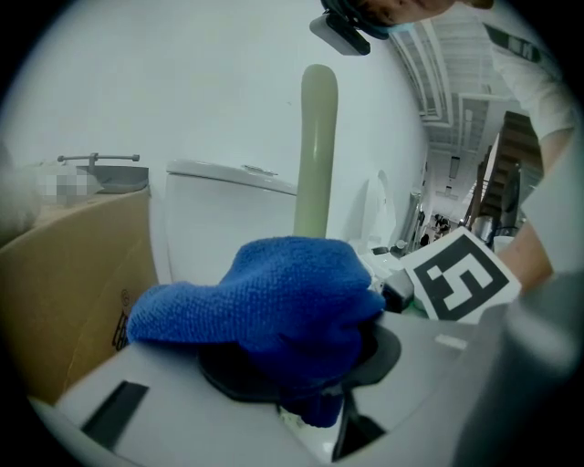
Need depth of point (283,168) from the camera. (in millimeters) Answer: About 511 millimeters
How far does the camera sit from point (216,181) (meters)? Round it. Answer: About 0.22 meters
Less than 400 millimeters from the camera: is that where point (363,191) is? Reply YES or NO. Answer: NO
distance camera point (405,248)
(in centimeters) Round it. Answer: About 175 centimeters
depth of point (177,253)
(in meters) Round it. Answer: About 0.22 meters
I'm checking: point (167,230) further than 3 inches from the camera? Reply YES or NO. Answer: YES
